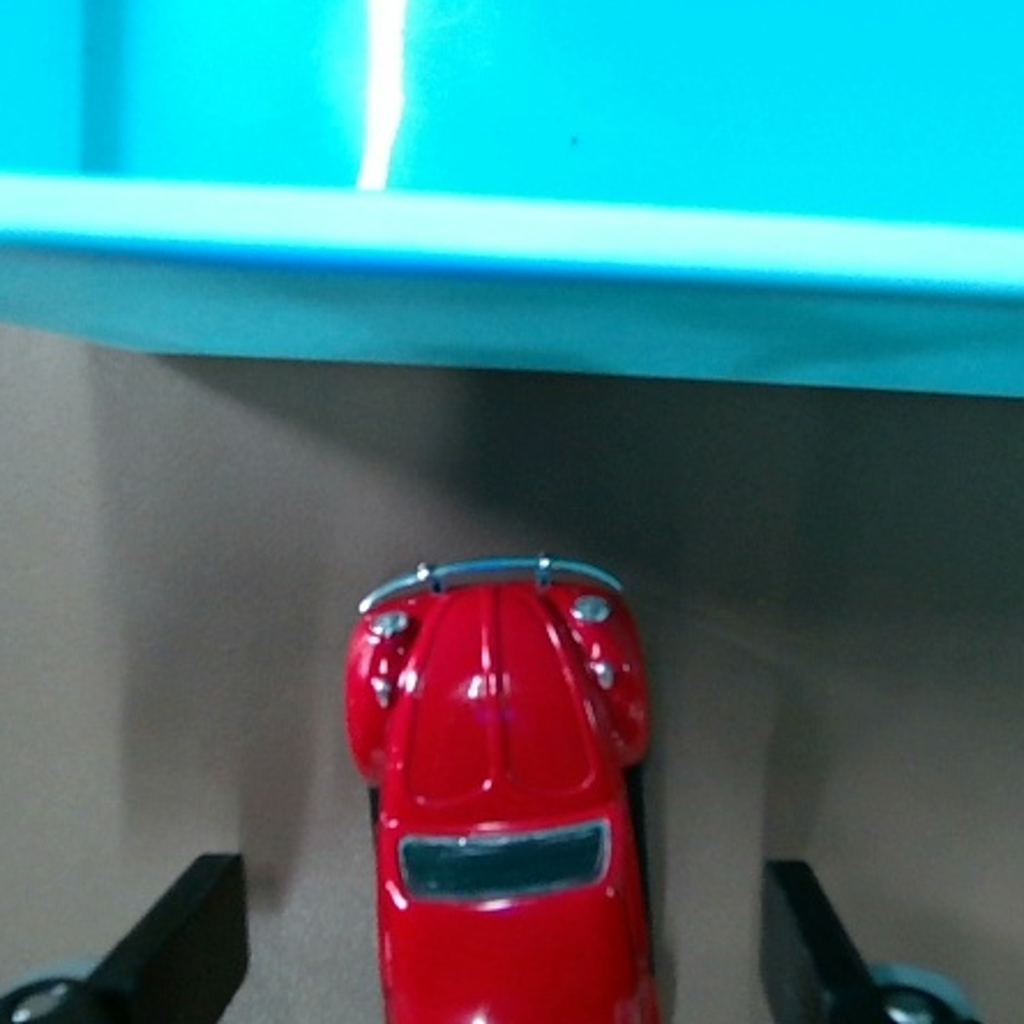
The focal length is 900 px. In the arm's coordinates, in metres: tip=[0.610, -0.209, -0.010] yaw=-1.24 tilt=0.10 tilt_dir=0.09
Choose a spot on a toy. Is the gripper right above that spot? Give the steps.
Toy: pixel (497, 686)
Spot straight below the gripper: (511, 882)
Gap right in the picture: about -0.001 m
Gap up in the picture: about 0.040 m
Picture right, in the arm's axes = (cos(yaw), sin(yaw)) = (cos(-1.24), sin(-1.24)) = (0.325, -0.946)
Picture up, in the arm's axes = (-sin(yaw), cos(yaw)) = (0.946, 0.325)
Move = gap right * picture right + gap up * picture up = -0.001 * (0.325, -0.946) + 0.040 * (0.946, 0.325) = (0.038, 0.014) m
Goal = tip + move = (0.610, -0.209) + (0.038, 0.014) = (0.648, -0.195) m
Distance to move = sqrt(0.038^2 + 0.014^2) = 0.040 m
Lined up (within 0.02 m)? 0.040 >= 0.02, so no
